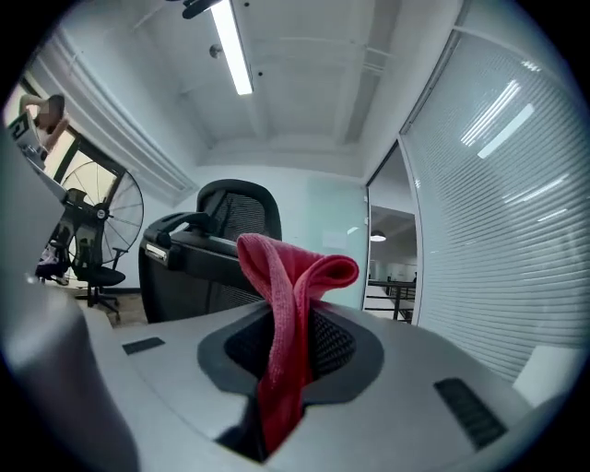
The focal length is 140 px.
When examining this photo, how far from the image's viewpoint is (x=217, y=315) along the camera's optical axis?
6.8 cm

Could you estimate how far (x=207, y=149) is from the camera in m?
2.467

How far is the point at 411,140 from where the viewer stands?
855 mm

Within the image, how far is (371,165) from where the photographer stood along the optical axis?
66.07 inches

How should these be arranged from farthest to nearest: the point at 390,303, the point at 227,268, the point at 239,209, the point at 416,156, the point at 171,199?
the point at 171,199, the point at 390,303, the point at 416,156, the point at 239,209, the point at 227,268

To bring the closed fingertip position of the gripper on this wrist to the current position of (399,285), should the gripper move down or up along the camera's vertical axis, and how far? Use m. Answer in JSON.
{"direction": "down", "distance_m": 0.733}

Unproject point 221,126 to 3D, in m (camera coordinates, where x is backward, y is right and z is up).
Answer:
(-2.176, -1.468, 2.115)

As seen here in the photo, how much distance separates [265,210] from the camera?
318mm

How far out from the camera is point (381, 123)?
4.422 feet

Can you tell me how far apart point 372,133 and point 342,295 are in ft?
7.438

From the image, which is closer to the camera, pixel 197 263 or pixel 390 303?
pixel 197 263

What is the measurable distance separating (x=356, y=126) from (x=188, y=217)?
2907 millimetres

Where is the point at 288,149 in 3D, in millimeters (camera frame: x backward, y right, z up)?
(-2286, -135, 1499)

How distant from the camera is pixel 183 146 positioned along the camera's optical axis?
188.0cm

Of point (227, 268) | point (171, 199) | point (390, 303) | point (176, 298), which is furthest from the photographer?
point (171, 199)

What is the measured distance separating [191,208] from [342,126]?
292.9 centimetres

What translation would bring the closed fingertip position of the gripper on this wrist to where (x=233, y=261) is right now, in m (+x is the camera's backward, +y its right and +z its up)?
(-0.075, -0.079, 0.014)

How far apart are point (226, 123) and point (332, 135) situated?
6.780 ft

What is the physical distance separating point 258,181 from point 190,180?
120.8 centimetres

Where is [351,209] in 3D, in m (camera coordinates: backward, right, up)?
(-1.811, 0.766, 0.318)

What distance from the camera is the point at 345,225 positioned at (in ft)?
5.750

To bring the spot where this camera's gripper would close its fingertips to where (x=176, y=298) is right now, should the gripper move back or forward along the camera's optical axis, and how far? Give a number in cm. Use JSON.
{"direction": "forward", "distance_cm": 10.2}

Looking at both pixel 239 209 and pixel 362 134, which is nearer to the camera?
pixel 239 209

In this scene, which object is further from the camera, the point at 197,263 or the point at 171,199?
the point at 171,199

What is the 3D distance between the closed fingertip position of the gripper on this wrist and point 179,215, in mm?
257

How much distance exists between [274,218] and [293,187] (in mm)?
1775

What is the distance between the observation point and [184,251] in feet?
0.606
